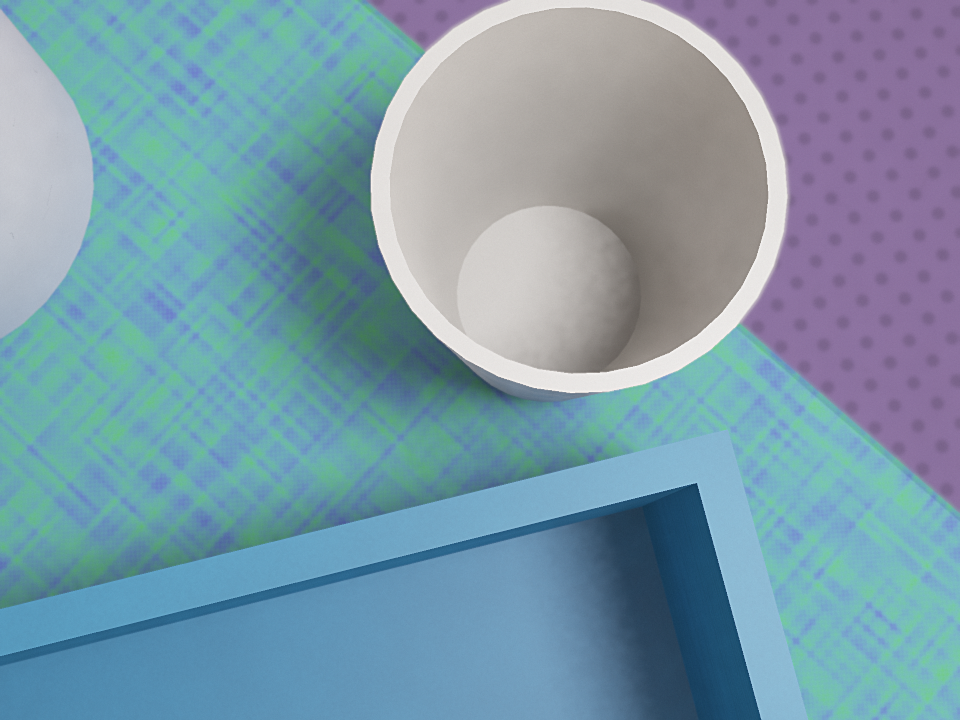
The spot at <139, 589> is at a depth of 219 mm.
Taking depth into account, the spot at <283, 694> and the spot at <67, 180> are 117 mm apart.
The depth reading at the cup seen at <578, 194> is 294 mm.
